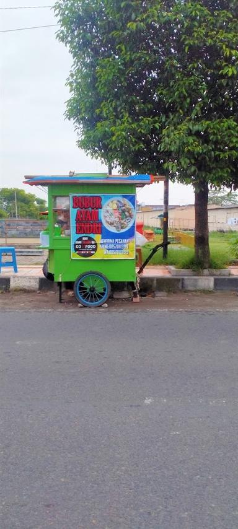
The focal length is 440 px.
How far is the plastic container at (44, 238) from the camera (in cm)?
762.5
